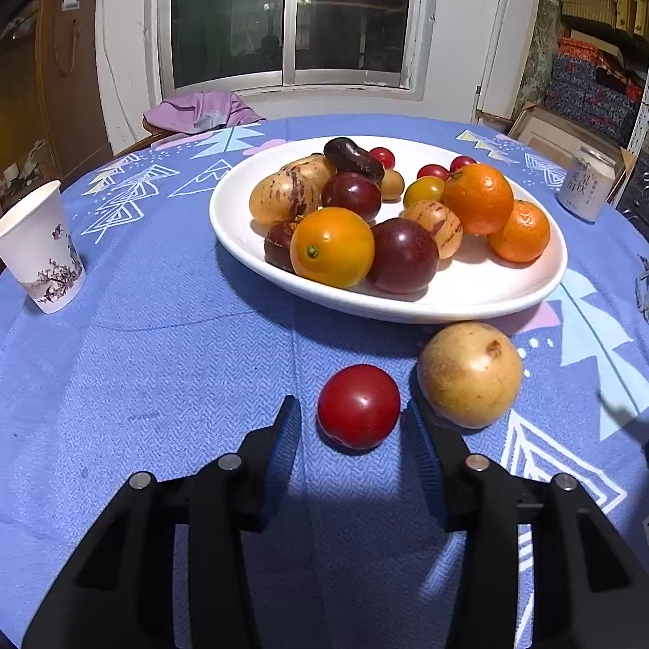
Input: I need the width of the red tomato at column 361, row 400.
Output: Approximately 2.9 centimetres
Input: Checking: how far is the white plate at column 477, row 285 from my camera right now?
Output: Approximately 17.6 centimetres
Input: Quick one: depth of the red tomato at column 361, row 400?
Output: Approximately 10.4 centimetres
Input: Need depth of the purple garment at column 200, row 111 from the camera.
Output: Approximately 70.8 centimetres
